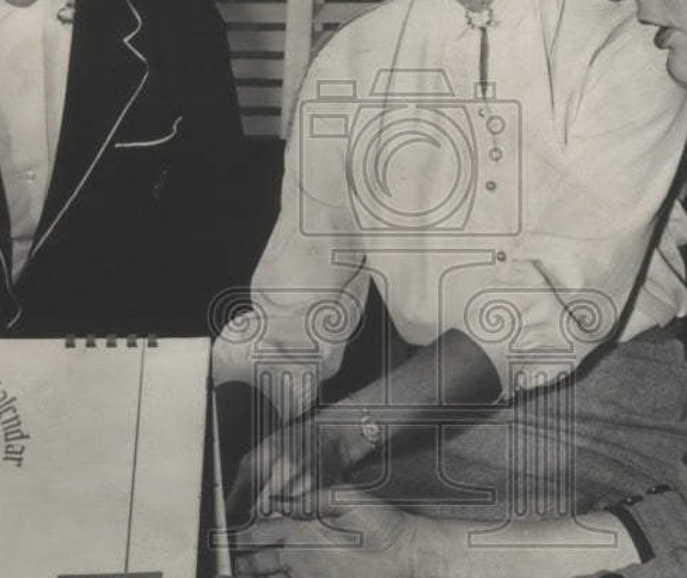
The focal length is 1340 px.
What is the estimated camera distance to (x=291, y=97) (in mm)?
1327

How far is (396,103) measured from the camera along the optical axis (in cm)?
129

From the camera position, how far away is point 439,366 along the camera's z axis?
1.27m

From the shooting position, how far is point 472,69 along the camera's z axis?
1.27 meters

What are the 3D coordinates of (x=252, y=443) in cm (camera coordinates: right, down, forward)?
(-8, 14, 126)

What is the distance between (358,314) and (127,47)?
13.8 inches

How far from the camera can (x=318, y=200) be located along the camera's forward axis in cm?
131

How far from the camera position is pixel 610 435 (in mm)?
1261

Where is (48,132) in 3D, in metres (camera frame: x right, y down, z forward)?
(-0.29, -0.15, 1.33)

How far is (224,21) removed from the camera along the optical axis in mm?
1327

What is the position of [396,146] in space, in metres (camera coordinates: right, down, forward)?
(0.05, -0.14, 1.29)

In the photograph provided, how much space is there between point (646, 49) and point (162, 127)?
0.48 m

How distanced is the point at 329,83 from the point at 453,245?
203 mm

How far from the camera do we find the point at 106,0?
1.33m

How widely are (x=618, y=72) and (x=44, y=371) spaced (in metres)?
0.61

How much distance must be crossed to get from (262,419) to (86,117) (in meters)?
0.34

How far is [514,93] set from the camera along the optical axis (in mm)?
1267

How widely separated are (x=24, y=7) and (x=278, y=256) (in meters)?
0.35
